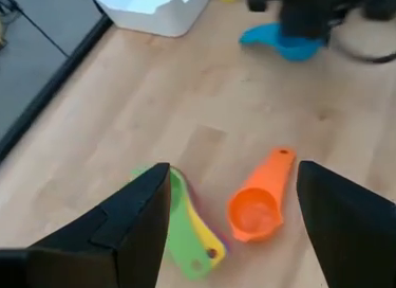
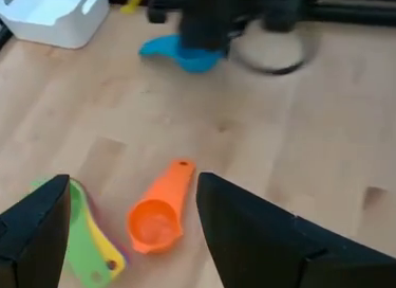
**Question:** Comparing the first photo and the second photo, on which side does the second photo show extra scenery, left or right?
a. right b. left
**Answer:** a. right

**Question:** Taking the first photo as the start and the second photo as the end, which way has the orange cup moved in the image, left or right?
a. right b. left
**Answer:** b. left

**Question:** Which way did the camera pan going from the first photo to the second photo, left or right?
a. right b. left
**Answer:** a. right

